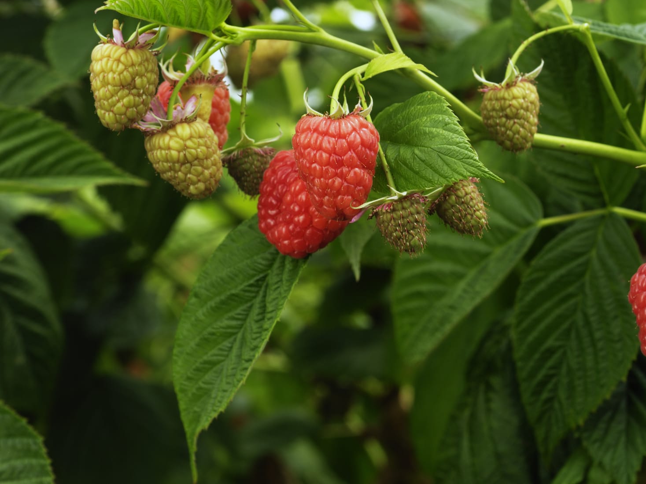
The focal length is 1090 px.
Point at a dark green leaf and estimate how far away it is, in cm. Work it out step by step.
Position in the image: (574, 325)
Edge pixels: (545, 457), (599, 217)
Size in the image = sqrt((599 - 545)^2 + (457 - 217)^2) = 246 px
Physical size ≈ 6.8 cm
Distance = focal length * physical size / size in the image = 1090 * 6.8 / 246 = 30.1 cm
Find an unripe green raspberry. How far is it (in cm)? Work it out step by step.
Position in the image: (123, 82)
Edge pixels: (119, 130), (121, 39)
Size in the image = sqrt((121 - 119)^2 + (130 - 39)^2) = 91 px
Physical size ≈ 2.0 cm
Distance = focal length * physical size / size in the image = 1090 * 2.0 / 91 = 24.0 cm
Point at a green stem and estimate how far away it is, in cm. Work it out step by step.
Position in the image: (610, 89)
Edge pixels: (581, 24), (644, 151)
Size in the image = sqrt((644 - 581)^2 + (151 - 24)^2) = 142 px
Physical size ≈ 3.4 cm
Distance = focal length * physical size / size in the image = 1090 * 3.4 / 142 = 26.1 cm
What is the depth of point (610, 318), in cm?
29.6
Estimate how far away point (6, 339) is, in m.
0.39
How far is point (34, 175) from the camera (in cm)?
36.1
